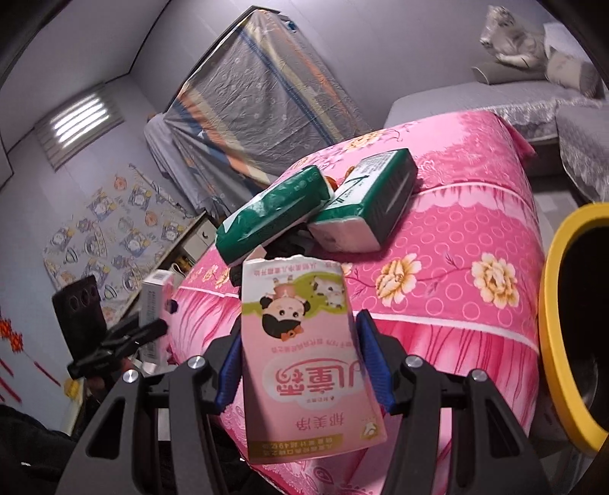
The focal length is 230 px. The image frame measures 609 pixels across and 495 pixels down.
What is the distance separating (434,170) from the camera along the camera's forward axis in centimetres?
29.0

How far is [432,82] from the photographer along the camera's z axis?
1.224 metres

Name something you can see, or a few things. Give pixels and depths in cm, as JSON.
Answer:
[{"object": "pink carton", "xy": [305, 362], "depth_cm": 9.6}, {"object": "covered rack", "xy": [259, 99], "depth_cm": 139.6}]

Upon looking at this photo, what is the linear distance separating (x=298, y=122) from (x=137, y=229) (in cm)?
195.5

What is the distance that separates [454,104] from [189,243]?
2.682m

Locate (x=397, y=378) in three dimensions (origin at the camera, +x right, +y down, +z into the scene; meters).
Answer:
(0.032, 0.042, 0.070)

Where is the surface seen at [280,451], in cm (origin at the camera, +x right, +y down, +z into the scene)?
(-1.0, 8.2, 7.5)

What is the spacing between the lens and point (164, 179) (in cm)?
234.3

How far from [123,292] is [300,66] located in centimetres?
251.1

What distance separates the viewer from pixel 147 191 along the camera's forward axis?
2.151 meters

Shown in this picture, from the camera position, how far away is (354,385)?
0.305ft

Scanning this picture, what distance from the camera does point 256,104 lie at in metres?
1.432

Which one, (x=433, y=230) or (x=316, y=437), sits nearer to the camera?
(x=316, y=437)

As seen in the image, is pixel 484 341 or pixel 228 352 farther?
pixel 484 341

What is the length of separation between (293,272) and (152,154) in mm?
3093

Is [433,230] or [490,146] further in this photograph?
[490,146]

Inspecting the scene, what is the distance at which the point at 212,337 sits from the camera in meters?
0.306

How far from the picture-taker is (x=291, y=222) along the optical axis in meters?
0.269
